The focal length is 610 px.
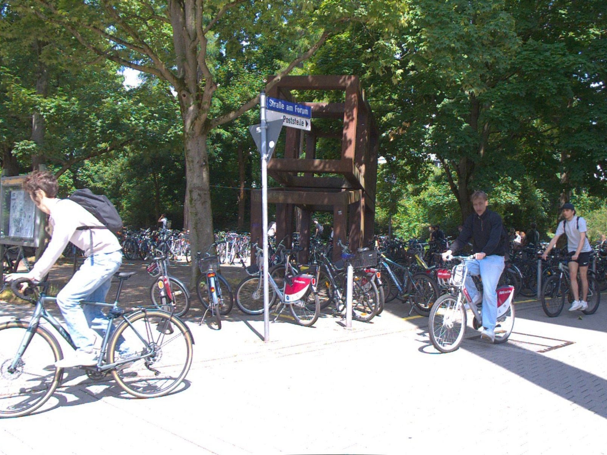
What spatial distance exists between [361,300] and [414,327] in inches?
34.7

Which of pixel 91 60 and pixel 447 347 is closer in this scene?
pixel 447 347

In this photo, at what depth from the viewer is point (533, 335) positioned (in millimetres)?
8449

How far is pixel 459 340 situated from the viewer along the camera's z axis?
308 inches

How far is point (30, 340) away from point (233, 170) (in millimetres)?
37064

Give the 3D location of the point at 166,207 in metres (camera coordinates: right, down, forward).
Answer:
(-9.80, -1.36, 44.44)

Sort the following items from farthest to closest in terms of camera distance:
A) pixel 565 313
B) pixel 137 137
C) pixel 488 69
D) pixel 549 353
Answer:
pixel 137 137
pixel 565 313
pixel 488 69
pixel 549 353

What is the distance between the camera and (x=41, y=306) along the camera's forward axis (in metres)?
10.4

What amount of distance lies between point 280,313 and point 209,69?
150 inches

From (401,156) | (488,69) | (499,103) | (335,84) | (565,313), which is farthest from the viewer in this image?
(401,156)

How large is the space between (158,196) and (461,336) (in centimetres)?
3578

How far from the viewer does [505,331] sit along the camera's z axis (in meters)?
8.20

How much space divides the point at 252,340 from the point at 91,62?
617 centimetres

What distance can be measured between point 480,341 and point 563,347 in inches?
39.6

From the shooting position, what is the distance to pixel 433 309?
10217mm

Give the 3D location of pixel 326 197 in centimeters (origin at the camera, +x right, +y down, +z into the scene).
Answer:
(51, -64, 1364)

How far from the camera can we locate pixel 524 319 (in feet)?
32.0

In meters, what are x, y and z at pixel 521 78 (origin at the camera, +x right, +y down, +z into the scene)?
(4.66, -3.03, 12.84)

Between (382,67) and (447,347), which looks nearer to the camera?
(447,347)

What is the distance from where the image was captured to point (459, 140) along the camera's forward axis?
44.2 feet

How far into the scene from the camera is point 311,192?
15685 millimetres

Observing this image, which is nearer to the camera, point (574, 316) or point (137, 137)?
point (574, 316)

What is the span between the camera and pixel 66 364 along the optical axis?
5739mm
